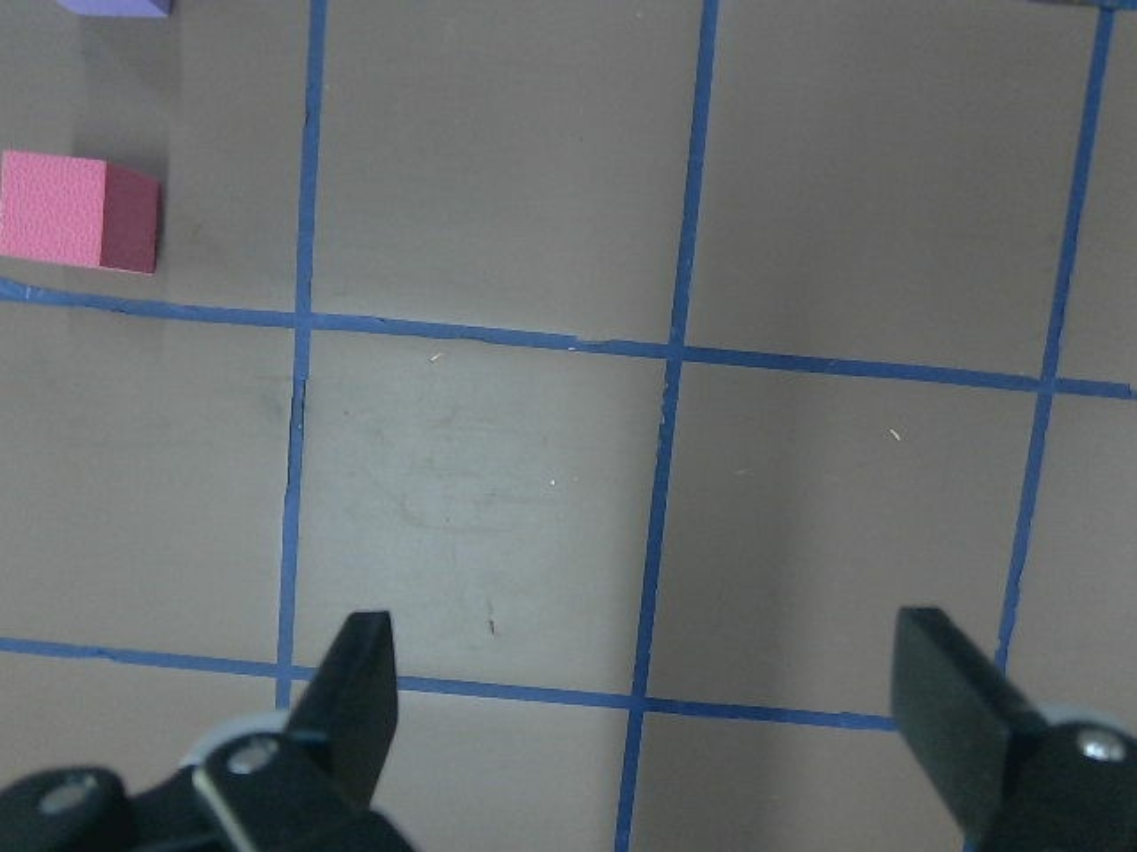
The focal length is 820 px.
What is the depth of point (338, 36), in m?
0.459
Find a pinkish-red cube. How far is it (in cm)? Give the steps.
Location: (73, 212)
Opposite edges: (72, 265), (83, 159)
Size in pixels = sqrt((83 - 72)**2 + (265 - 159)**2) = 107 px
Actual size ~ 5.3 cm
Distance = focal length * actual size / size in pixels = 820 * 5.3 / 107 = 40.6 cm
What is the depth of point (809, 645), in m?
0.506
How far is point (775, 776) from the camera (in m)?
0.518
